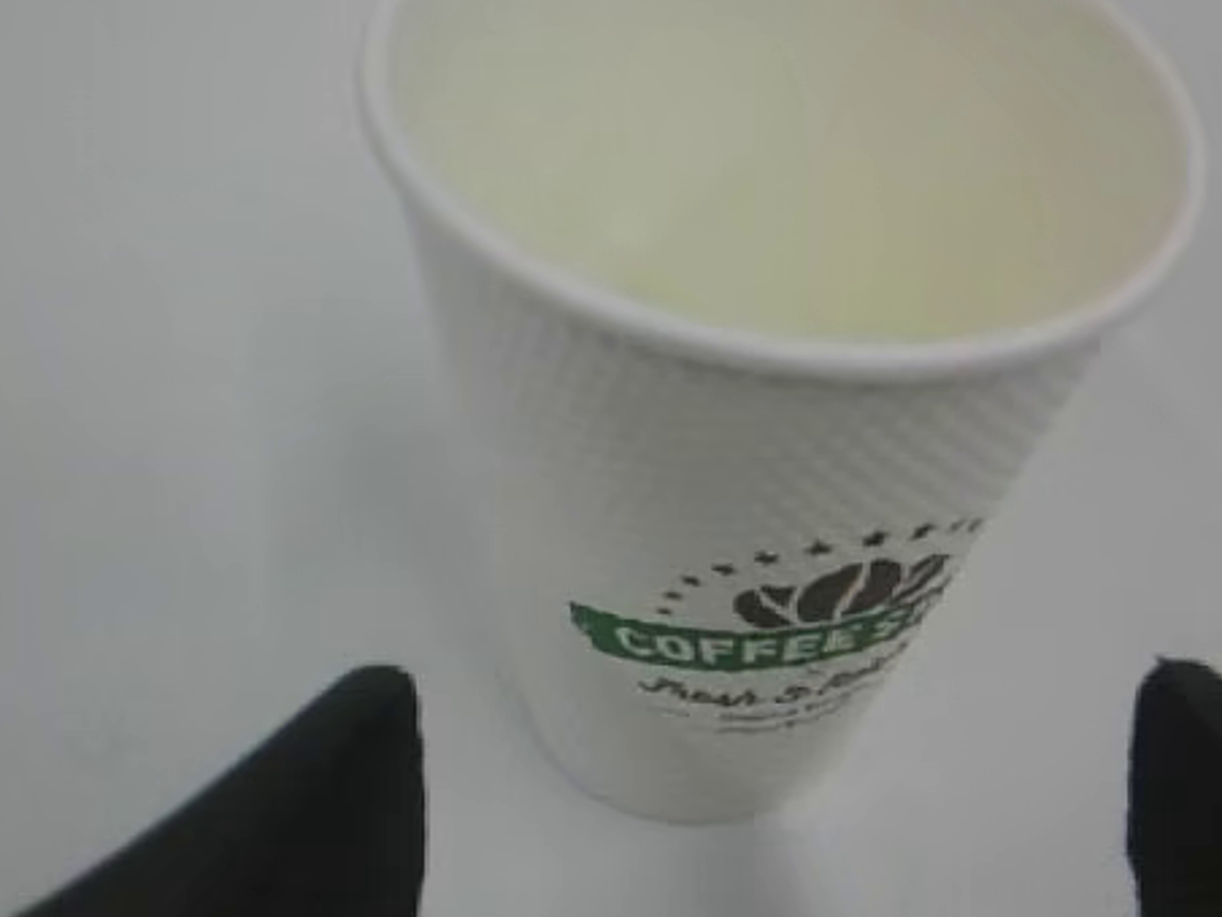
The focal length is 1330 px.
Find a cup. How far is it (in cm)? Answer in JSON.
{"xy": [793, 185], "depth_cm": 19.5}
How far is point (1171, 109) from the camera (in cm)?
14.4
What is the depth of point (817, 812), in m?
0.213
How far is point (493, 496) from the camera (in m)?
0.162
